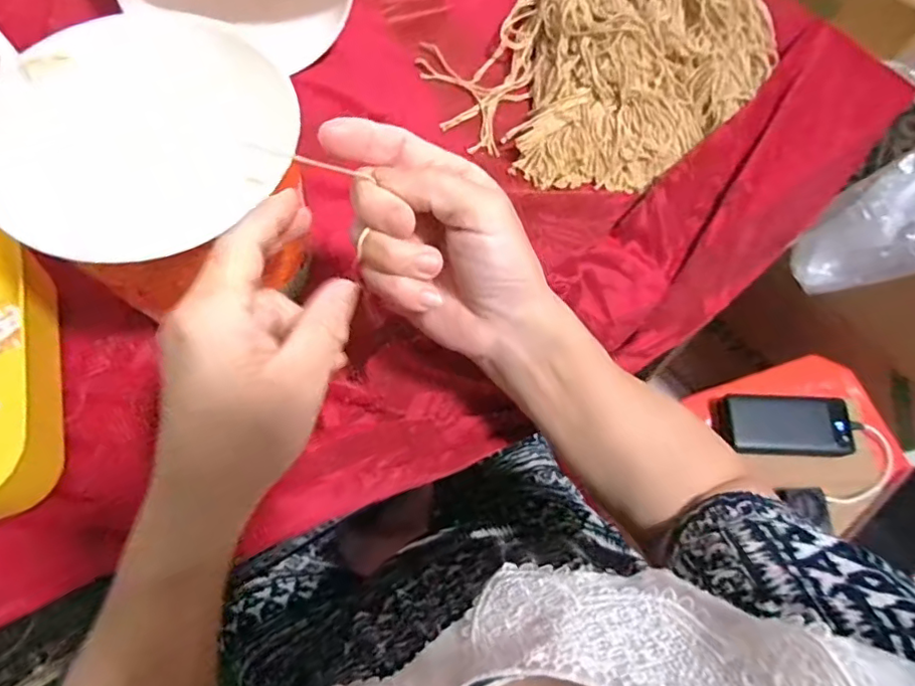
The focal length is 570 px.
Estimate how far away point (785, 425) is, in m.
0.711
